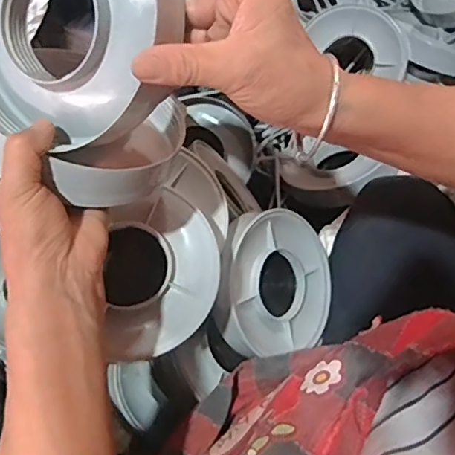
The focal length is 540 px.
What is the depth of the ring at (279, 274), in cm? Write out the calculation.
Opposite edges: (271, 209), (271, 356)
Actual size ≈ 15.7 cm
Size in the image = 356 − 209 = 147 px
Depth = focal length × actual size ÷ size in the image = 540 × 15.7 ÷ 147 = 57.7 cm
